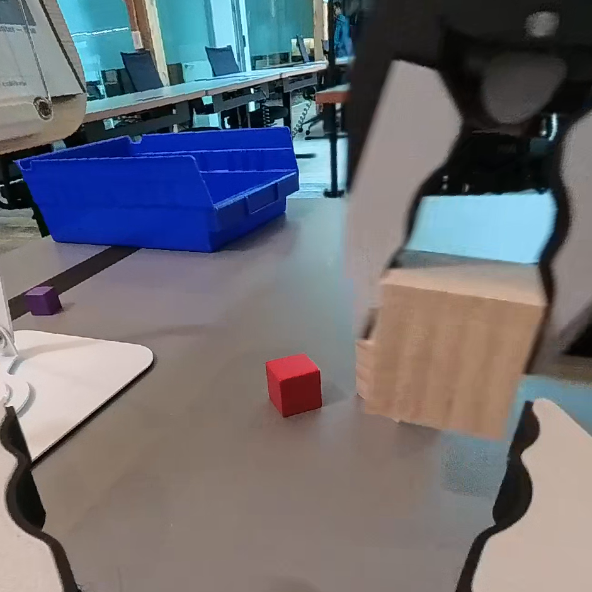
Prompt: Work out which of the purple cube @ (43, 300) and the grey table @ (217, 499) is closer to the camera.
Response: The grey table

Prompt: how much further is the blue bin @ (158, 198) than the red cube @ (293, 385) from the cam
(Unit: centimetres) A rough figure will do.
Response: 31 cm

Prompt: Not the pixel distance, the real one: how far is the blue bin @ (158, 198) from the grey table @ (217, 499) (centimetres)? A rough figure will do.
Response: 43 cm

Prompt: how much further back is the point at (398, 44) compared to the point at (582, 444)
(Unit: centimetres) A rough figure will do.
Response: 8 cm

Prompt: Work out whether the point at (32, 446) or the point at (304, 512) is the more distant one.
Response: The point at (32, 446)

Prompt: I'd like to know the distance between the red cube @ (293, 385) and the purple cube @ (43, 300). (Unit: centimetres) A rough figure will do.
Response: 29 cm

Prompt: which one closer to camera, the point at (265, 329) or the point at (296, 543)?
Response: The point at (296, 543)

